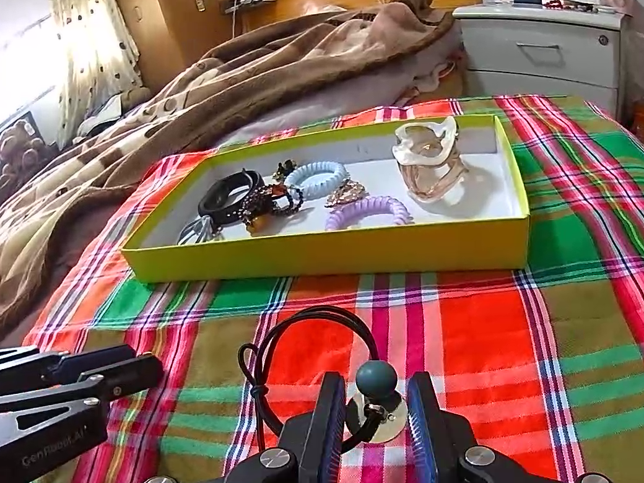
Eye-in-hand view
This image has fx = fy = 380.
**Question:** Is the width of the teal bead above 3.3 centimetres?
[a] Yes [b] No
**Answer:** b

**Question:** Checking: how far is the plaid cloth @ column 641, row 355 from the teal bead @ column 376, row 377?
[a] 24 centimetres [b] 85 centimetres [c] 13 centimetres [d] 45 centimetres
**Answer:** c

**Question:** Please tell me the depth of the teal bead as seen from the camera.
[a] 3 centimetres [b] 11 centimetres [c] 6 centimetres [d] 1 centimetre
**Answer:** b

